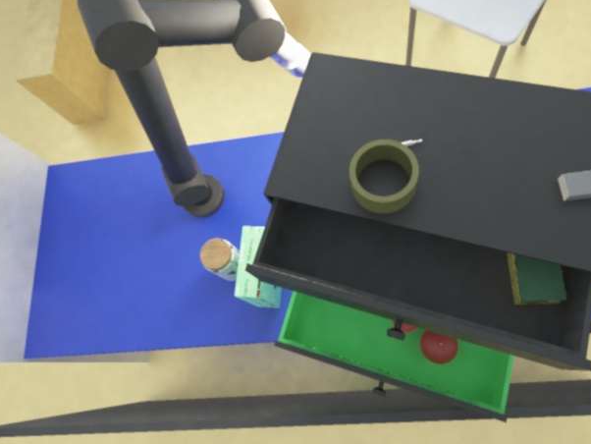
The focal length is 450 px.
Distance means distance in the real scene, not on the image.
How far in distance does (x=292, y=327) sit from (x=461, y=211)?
540 mm

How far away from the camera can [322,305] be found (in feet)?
3.453

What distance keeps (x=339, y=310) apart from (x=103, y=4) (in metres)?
0.758

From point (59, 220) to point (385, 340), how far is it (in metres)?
1.048

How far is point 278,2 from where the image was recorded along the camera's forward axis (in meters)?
2.427

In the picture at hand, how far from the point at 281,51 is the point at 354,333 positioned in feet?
2.057

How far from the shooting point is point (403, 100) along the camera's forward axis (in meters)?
0.687

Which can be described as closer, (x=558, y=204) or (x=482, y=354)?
(x=558, y=204)

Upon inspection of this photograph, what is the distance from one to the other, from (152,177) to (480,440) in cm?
149.0

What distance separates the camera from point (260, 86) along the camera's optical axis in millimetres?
2288

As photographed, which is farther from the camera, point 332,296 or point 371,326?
point 371,326

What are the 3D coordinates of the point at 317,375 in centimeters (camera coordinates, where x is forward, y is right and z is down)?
(183.0, 9.0, 62.4)

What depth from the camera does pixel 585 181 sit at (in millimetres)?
587

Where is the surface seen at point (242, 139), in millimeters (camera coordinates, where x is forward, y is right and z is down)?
(1358, -159, -249)

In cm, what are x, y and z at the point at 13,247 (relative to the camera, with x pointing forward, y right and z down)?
(128.3, -81.1, 7.2)

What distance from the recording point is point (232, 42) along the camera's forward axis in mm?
806

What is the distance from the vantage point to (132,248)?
1319mm

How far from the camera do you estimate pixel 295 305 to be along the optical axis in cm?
100.8

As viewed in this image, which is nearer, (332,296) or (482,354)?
(332,296)

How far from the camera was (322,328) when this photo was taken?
1.037m

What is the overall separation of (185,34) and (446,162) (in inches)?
18.37
